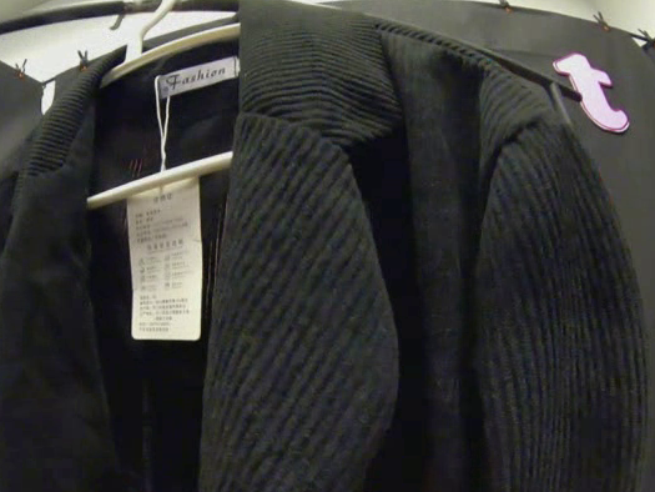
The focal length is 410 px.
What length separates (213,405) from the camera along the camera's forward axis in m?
0.089

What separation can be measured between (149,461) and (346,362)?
172 mm

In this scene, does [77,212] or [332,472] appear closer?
[332,472]

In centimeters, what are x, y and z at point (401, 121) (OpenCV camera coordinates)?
(2.7, -5.0, 13.5)

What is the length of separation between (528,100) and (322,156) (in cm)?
8.1

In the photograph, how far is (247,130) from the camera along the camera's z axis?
120mm

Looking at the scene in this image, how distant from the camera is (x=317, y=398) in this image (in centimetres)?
8.6

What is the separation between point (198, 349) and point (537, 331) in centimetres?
15.3

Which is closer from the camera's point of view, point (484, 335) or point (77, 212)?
point (484, 335)

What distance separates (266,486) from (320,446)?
0.017 m

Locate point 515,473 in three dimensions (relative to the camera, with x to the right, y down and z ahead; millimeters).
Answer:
(57, 68, 87)

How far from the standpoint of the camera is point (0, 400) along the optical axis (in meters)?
0.133

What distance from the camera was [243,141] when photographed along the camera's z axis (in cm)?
12.0

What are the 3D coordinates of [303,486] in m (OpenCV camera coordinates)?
(-0.004, 0.062, 0.077)

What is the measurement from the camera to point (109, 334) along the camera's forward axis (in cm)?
19.1

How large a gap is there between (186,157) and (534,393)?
195 mm

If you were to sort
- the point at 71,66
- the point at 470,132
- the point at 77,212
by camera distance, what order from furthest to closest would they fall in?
the point at 71,66, the point at 77,212, the point at 470,132

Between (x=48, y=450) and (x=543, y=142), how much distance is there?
0.847 feet

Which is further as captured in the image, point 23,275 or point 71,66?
point 71,66

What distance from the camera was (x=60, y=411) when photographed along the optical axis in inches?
5.96

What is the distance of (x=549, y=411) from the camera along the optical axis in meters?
0.092

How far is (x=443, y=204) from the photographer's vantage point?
0.410 feet

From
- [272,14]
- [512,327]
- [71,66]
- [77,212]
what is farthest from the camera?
[71,66]
